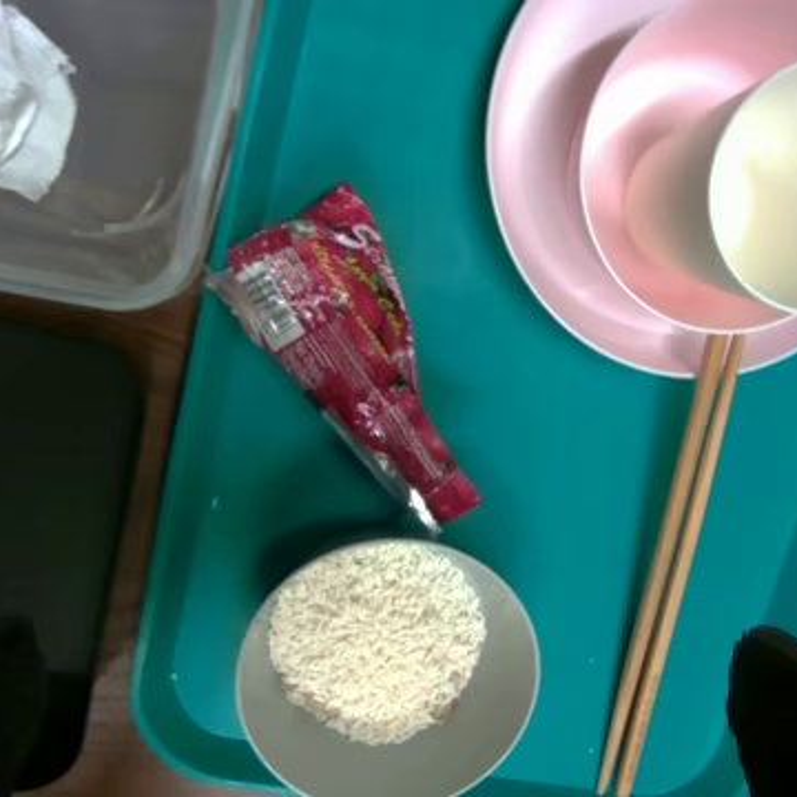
Is the gripper going to be short of the red shiny snack wrapper at <306, 284> even after moving 30 cm in the direction it points? No.
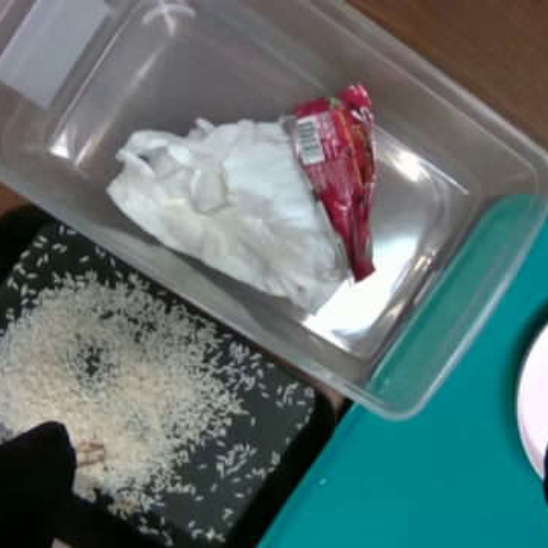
Is the gripper going to be short of the teal tray at <420, 481> even after moving 11 cm in the direction it points? Yes.
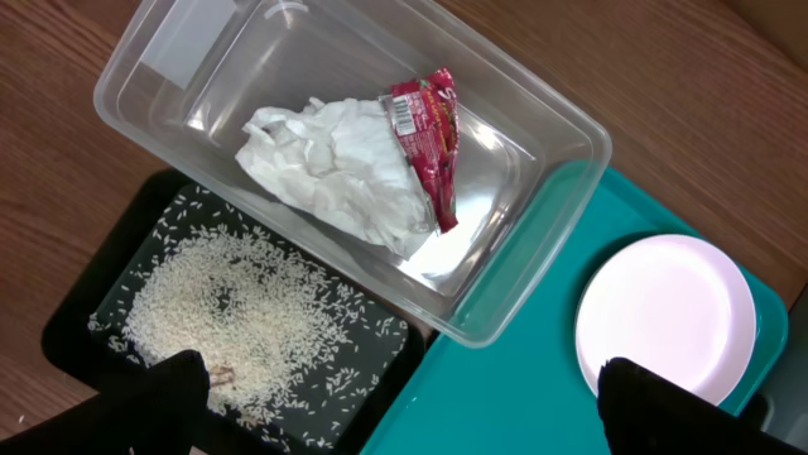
Is the gripper going to be short of the black tray at <77, 351> even after moving 10 cm in the direction it points? Yes.
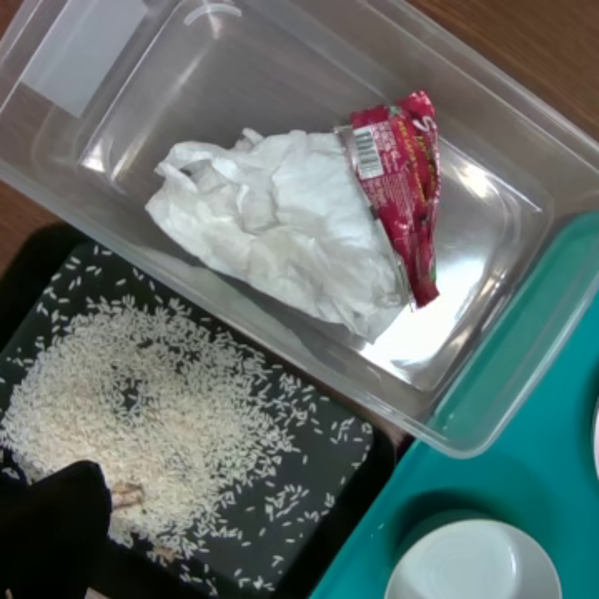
Is the gripper going to be short of the white bowl at <476, 559> even after moving 40 cm in the direction it points? No.
